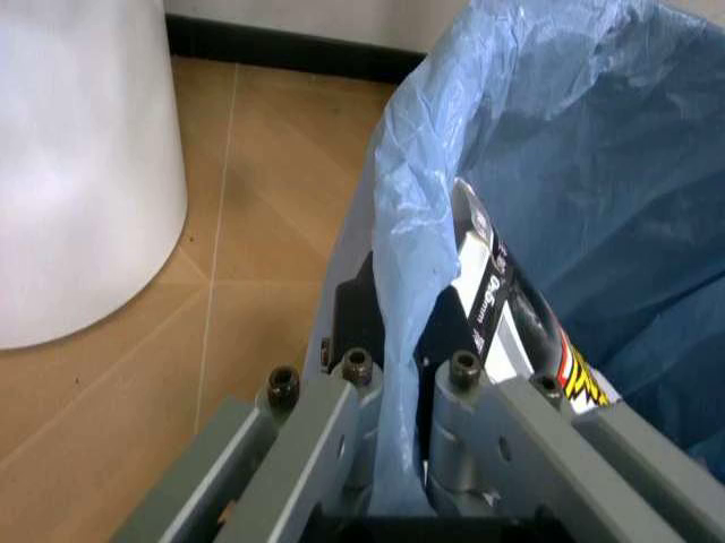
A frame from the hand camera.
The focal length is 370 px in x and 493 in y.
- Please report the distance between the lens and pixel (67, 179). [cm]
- About 33.7 cm from the camera.
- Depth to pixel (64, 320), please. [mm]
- It's roughly 414 mm from the lens.
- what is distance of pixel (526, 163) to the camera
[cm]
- 16.9 cm.
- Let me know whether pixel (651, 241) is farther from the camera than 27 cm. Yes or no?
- No
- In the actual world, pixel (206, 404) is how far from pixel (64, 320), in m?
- 0.175 m
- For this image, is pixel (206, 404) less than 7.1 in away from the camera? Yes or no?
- No
